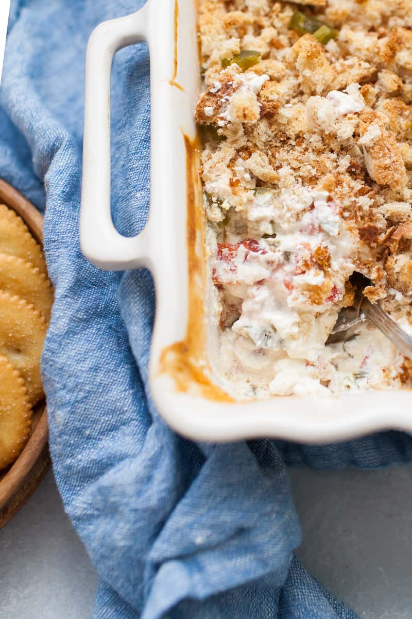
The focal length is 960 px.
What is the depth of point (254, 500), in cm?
36.0
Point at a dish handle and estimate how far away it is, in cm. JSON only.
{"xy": [100, 155], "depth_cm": 35.9}
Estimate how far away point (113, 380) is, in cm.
38.0
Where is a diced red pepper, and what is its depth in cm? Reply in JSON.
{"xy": [232, 253], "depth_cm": 36.7}
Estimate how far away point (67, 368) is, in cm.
38.1
